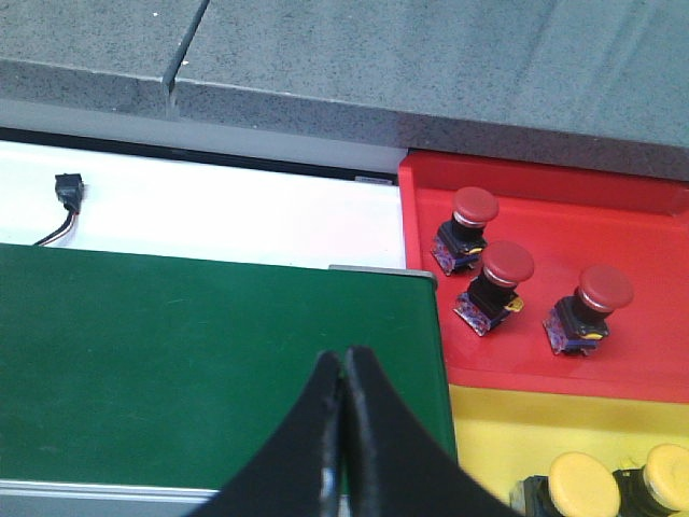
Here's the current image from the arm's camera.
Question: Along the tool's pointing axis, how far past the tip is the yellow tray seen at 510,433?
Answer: 21.1 centimetres.

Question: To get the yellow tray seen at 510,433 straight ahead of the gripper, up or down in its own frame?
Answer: Down.

